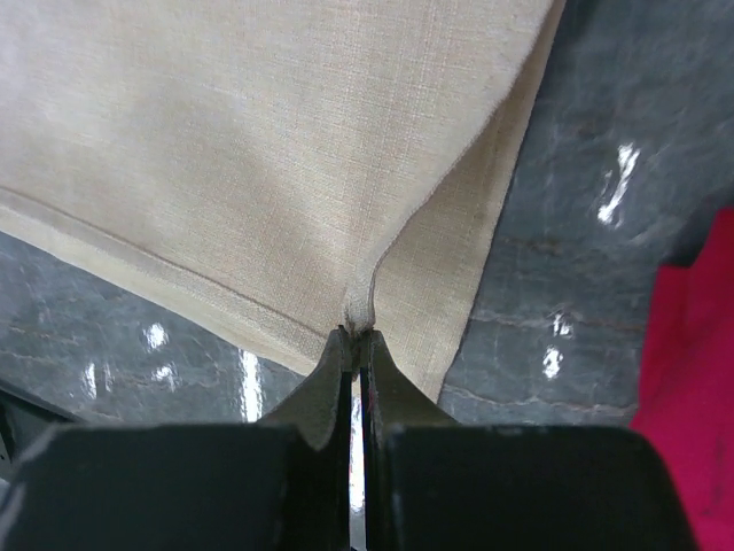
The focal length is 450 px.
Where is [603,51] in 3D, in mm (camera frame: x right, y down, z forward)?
(72, -68, 134)

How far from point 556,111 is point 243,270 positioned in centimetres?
14.5

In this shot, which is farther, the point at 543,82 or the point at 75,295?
the point at 75,295

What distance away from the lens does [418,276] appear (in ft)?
0.592

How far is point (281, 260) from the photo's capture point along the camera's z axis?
20.0 cm

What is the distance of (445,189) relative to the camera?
0.163 meters

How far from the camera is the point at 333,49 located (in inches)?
6.34

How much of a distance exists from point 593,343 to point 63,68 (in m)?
0.271

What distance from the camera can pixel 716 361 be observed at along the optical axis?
12.8cm

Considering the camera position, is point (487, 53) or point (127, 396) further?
point (127, 396)

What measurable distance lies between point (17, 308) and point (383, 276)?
0.297m

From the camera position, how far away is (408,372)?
0.658ft

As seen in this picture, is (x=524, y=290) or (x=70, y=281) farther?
(x=70, y=281)

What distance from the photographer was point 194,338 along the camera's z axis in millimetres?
257

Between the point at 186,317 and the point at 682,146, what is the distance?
0.235 metres

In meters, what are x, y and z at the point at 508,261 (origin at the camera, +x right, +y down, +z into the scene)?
(0.054, -0.006, 0.169)

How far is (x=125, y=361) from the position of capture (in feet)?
0.963
